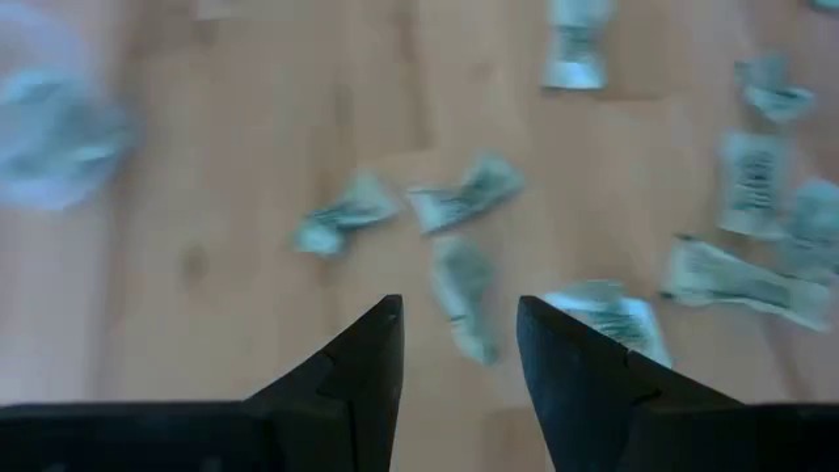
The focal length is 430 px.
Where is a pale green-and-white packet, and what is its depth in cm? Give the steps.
Position in the image: (462, 270)
Endpoints: (459, 238), (467, 356)
Size in pixels = sqrt((467 - 459)^2 + (356 - 238)^2) = 118 px
True size: about 5.4 cm
Distance from the camera = focal length * true size / size in pixels = 430 * 5.4 / 118 = 19.7 cm
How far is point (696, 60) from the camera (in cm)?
22.5
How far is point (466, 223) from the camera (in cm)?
20.4
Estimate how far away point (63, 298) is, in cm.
20.5
